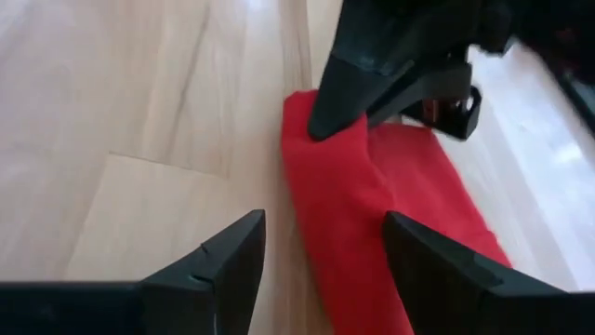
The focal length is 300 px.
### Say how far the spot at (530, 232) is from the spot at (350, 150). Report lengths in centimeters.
They're about 21.3 centimeters apart.

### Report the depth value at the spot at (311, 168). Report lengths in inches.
Approximately 5.4 inches.

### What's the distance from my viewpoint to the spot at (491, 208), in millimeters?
235 millimeters.

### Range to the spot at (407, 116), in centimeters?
Estimated at 21.6 centimeters.

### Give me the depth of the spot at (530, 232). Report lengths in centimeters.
24.7 centimeters or so.

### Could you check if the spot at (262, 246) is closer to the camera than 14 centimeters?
yes

